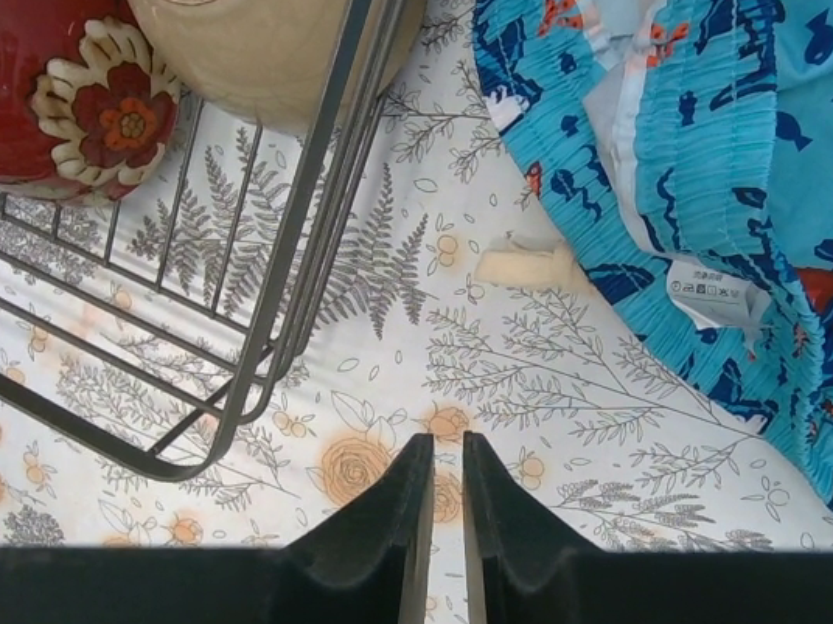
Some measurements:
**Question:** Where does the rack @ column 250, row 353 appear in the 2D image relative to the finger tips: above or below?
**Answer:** The rack @ column 250, row 353 appears above the finger tips in the 2D image.

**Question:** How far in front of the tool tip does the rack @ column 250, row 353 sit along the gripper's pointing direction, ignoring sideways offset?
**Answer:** It's 35mm.

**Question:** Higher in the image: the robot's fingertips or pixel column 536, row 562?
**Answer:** In the image, the robot's fingertips appear higher than pixel column 536, row 562.

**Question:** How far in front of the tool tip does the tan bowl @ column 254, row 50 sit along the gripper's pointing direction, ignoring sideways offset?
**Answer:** It's 116mm.

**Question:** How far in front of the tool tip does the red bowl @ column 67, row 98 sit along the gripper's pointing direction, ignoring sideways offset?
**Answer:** It's 132mm.

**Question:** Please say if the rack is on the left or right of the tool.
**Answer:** From what I can see, left.

